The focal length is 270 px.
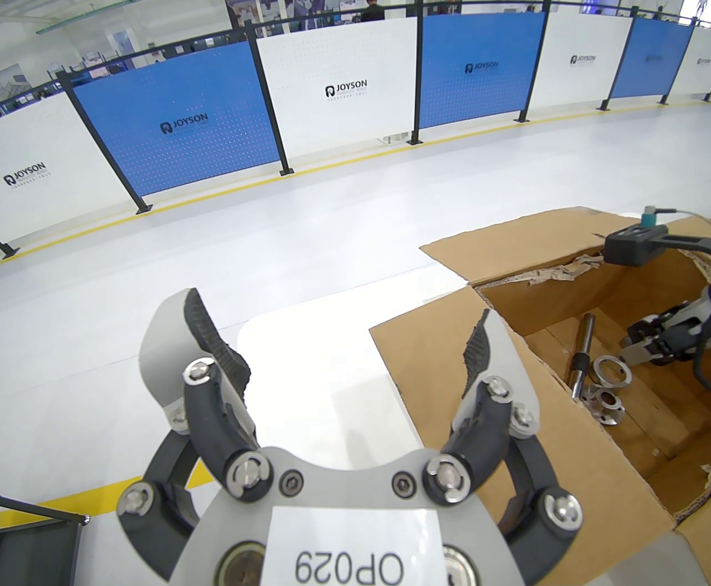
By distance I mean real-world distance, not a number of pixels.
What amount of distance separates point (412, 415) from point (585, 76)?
467.8 cm

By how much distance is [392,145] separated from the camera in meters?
2.903

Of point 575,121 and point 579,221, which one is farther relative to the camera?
point 575,121

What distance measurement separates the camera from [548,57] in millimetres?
2723

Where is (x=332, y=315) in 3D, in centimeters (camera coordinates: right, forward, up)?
(-4.2, 48.7, -4.0)

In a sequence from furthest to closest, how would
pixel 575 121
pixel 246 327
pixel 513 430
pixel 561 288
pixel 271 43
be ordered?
pixel 575 121 → pixel 271 43 → pixel 246 327 → pixel 561 288 → pixel 513 430

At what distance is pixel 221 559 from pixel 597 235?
46.5cm

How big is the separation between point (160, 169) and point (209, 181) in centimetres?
40.8

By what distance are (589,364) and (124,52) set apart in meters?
3.521

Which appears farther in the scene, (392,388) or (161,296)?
(161,296)

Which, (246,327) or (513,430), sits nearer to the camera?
(513,430)

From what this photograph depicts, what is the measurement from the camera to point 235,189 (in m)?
2.456

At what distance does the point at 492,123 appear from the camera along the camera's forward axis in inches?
123.33

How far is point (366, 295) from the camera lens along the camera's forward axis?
0.515 m

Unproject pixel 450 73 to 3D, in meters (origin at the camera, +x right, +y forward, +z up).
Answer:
(0.933, 2.586, 2.154)

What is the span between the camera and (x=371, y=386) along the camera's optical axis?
0.389m

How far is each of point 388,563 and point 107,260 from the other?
260.2 centimetres

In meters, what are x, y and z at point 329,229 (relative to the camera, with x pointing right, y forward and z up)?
(-0.178, 1.858, 0.442)

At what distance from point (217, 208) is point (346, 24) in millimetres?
1840

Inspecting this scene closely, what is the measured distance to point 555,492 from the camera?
0.069 meters

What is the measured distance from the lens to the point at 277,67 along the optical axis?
2123 mm

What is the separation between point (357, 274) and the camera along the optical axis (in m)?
1.527

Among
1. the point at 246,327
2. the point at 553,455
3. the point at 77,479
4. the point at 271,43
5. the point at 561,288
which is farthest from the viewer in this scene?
the point at 271,43
